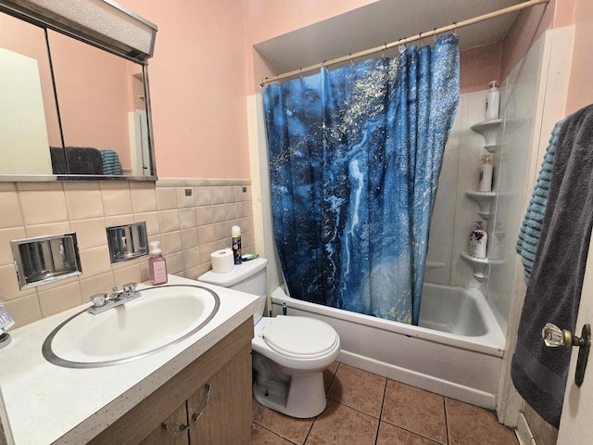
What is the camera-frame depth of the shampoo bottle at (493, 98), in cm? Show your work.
Edges: (494, 80), (491, 120)
Real size across the view: about 25.6 cm
Apparent size = sqrt((494 - 491)^2 + (120 - 80)^2) = 40 px
Focal length: about 250 px
Distance = focal length * real size / apparent size = 250 * 25.6 / 40 = 160.0 cm
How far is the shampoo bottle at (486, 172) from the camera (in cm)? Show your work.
Edges: (487, 153), (485, 192)
Real size across the view: about 26.5 cm
Apparent size = sqrt((487 - 485)^2 + (192 - 153)^2) = 39 px
Distance = focal length * real size / apparent size = 250 * 26.5 / 39 = 169.9 cm
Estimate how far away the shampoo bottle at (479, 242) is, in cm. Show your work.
Edges: (480, 220), (477, 258)
Real size across the view: about 27.1 cm
Apparent size = sqrt((480 - 477)^2 + (258 - 220)^2) = 38 px
Distance = focal length * real size / apparent size = 250 * 27.1 / 38 = 178.3 cm
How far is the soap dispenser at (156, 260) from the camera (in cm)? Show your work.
Edges: (154, 240), (160, 284)
Real size across the view: about 18.3 cm
Apparent size = sqrt((160 - 154)^2 + (284 - 240)^2) = 44 px
Distance = focal length * real size / apparent size = 250 * 18.3 / 44 = 104.0 cm
